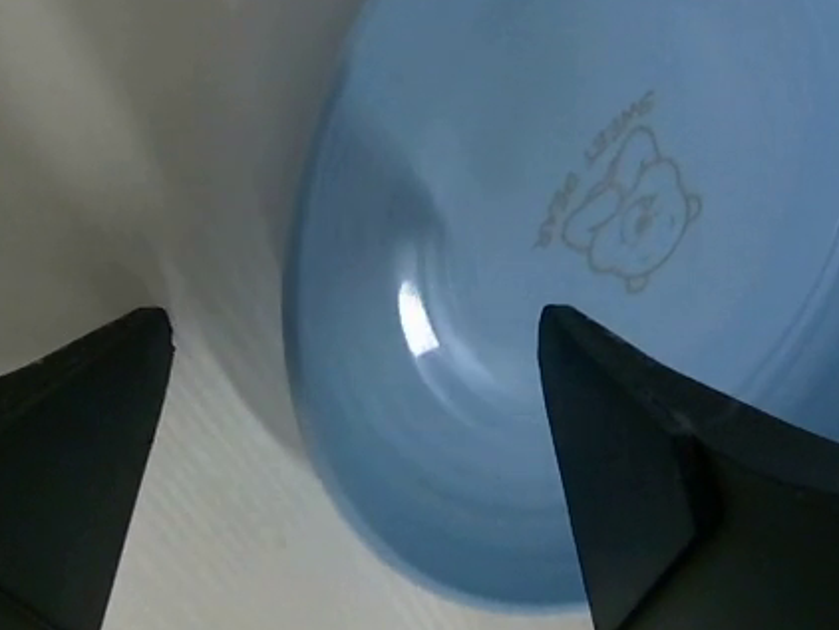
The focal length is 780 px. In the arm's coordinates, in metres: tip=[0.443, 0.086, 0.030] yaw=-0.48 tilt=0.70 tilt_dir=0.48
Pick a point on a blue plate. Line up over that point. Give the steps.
Blue plate: pixel (671, 86)
Spot straight below the gripper: (343, 303)
Offset right in the image ≈ 0.086 m
Offset up in the image ≈ 0.038 m
Image right, in the arm's axes = (cos(yaw), sin(yaw)) = (cos(-0.48), sin(-0.48)) = (0.887, -0.462)
Image up, in the arm's axes = (-sin(yaw), cos(yaw)) = (0.462, 0.887)
Move = offset right × image right + offset up × image up = 0.086 × (0.887, -0.462) + 0.038 × (0.462, 0.887) = (0.094, -0.006) m
Target = tip + move = (0.443, 0.086) + (0.094, -0.006) = (0.537, 0.080) m
Length of the move = √(0.094² + (-0.006)²) = 0.094 m
Lined up already (within 0.02 m)? 0.094 ≥ 0.02, so no
